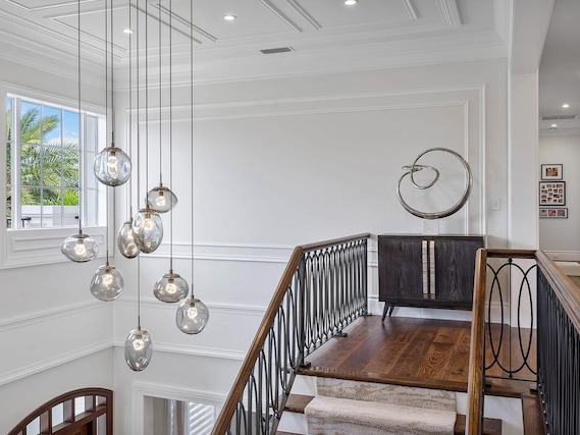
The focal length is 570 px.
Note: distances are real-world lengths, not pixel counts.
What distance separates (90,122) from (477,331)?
5048 millimetres

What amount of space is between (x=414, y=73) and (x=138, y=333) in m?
3.79

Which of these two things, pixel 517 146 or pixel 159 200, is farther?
pixel 517 146

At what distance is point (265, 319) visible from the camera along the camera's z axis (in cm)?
335

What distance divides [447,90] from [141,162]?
11.6 ft

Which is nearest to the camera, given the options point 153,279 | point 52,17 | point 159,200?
point 159,200

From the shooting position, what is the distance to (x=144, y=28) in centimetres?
508

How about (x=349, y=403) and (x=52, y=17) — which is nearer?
(x=349, y=403)

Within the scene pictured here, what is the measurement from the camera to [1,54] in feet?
16.8

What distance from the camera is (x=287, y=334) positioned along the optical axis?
12.7ft

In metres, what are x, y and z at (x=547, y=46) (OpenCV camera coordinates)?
(2.55, -1.70, 5.68)

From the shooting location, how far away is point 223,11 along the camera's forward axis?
4.70 meters

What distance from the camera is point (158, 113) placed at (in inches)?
255

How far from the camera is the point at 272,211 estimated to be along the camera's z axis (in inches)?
238

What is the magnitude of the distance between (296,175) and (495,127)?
200 centimetres

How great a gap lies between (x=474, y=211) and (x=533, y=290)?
904 millimetres

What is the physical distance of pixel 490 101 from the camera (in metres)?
5.33

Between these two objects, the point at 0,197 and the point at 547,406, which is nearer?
the point at 547,406

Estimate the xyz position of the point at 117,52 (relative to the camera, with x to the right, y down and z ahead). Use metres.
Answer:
(-1.82, -1.75, 5.96)

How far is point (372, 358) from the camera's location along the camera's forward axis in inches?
163

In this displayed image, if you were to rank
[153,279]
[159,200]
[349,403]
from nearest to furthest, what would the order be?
[159,200] < [349,403] < [153,279]

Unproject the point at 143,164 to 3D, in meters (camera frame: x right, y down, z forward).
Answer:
(-1.73, -0.62, 6.64)

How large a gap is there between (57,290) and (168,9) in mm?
3070
